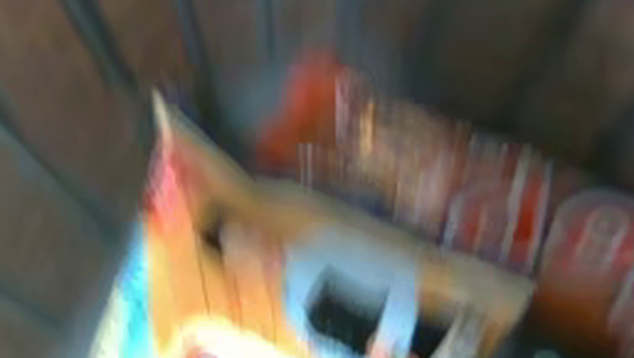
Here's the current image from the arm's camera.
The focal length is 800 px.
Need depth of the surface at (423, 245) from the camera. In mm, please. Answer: Estimated at 289 mm.
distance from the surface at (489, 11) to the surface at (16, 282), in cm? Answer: It comes to 16.2 cm.
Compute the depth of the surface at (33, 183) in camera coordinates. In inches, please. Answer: About 8.2 in.
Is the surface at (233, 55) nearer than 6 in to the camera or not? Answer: nope
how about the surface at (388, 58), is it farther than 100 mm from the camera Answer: yep
